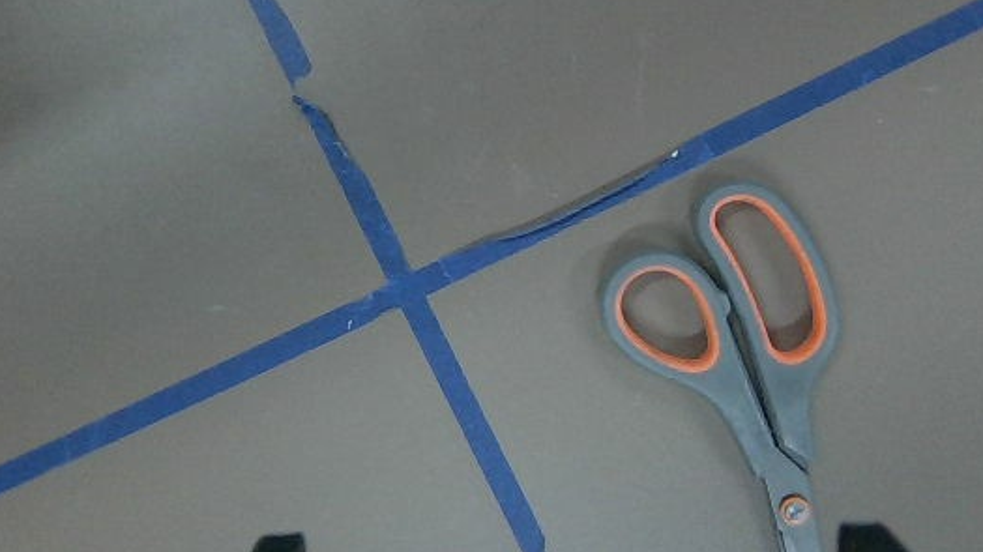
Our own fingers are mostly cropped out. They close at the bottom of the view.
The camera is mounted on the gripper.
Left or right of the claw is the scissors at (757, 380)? right
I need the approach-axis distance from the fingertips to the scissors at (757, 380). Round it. 15 centimeters
